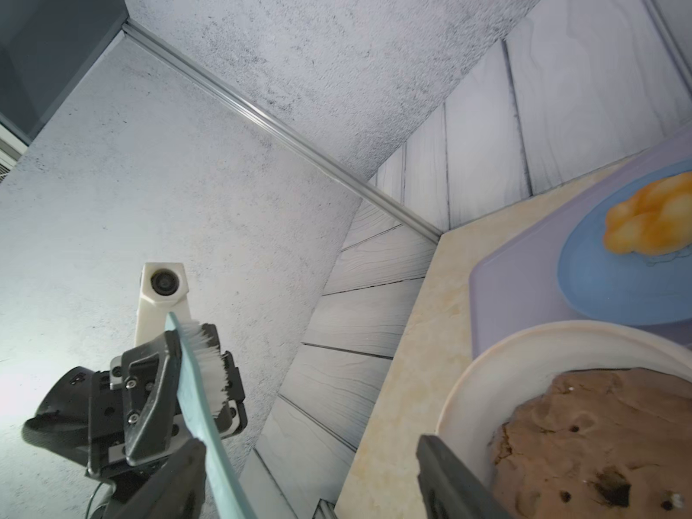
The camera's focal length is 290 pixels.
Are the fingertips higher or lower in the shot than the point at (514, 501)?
The fingertips are higher in the shot.
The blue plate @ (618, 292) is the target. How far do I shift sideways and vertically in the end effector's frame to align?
You'd move 0.349 m to the right and 0.079 m down.
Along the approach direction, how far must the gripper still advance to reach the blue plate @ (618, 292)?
Something like 0.227 m.
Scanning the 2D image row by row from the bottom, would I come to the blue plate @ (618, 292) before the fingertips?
No.
